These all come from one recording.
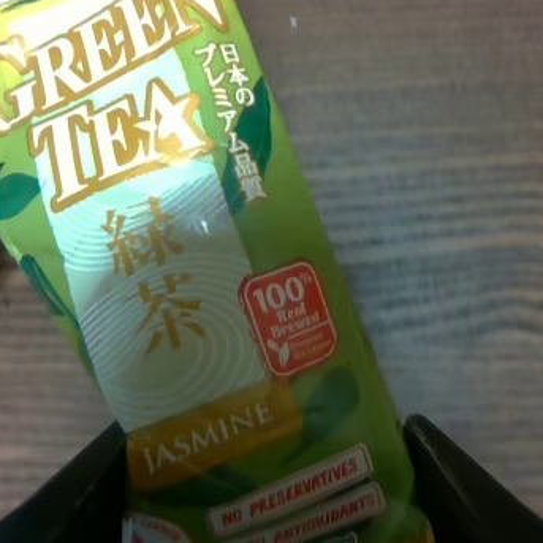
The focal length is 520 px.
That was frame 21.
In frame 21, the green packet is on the left.
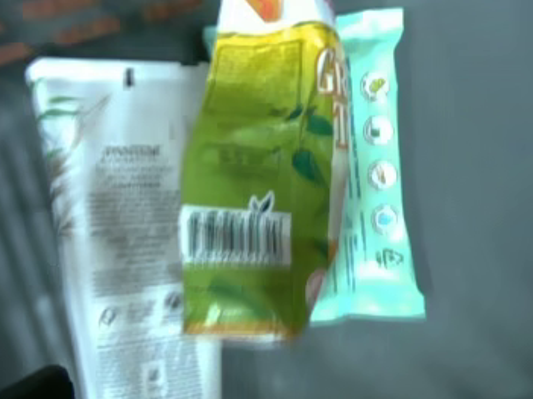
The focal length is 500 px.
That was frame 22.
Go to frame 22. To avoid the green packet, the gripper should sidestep left.
